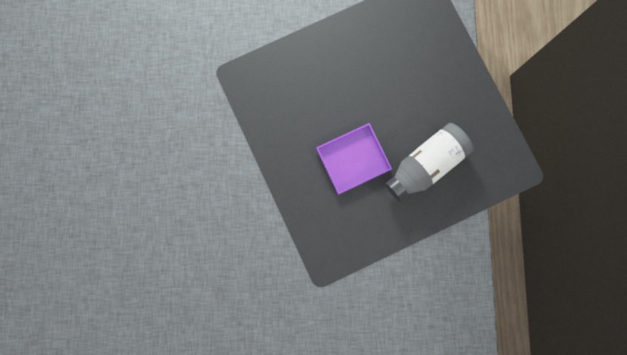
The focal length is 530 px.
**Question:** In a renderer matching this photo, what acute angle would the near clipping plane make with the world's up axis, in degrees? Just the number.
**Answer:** 83

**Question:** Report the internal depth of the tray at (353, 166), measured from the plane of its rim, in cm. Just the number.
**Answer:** 1.1

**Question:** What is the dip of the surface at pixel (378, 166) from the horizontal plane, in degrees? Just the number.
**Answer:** 0

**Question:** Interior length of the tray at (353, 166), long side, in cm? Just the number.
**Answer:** 7.5

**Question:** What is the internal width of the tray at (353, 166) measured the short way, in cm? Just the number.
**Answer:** 6.5

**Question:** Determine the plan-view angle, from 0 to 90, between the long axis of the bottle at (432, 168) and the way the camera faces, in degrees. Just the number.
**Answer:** 52

